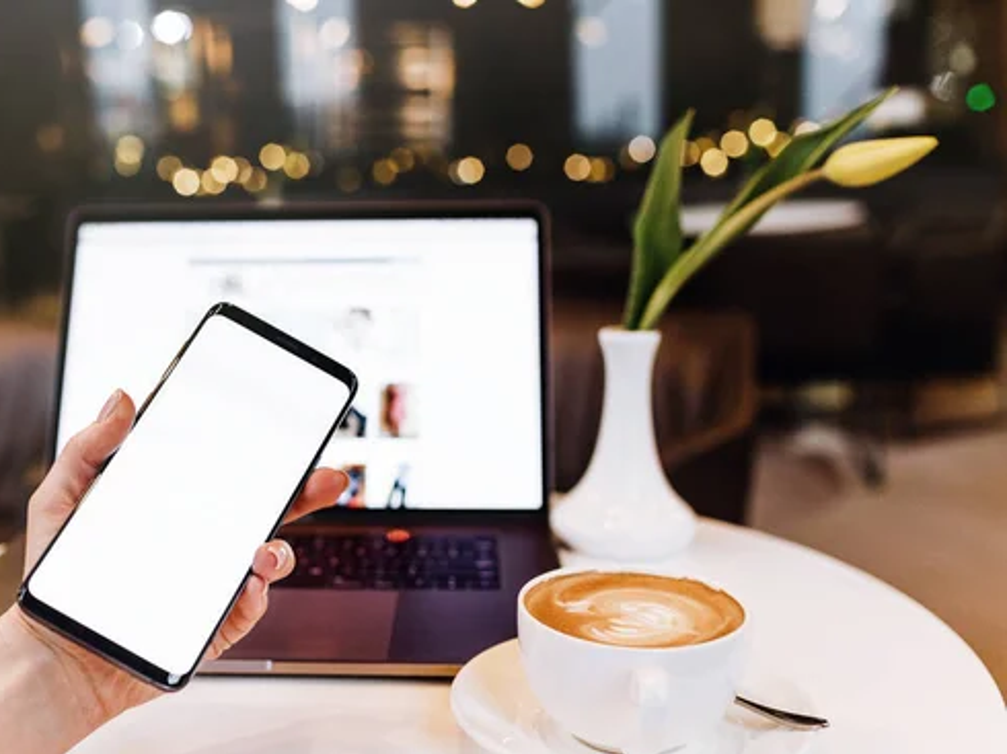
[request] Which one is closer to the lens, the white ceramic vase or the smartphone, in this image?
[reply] The smartphone is nearer.
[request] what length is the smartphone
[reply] Somewhere around 17.3 centimetres.
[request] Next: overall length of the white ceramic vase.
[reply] Around 13.7 centimetres, longest side.
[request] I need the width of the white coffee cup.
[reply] 9.2 centimetres wide.
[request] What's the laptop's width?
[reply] About 32.8 centimetres across.
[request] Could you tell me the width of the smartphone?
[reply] Looks like 8.0 centimetres.
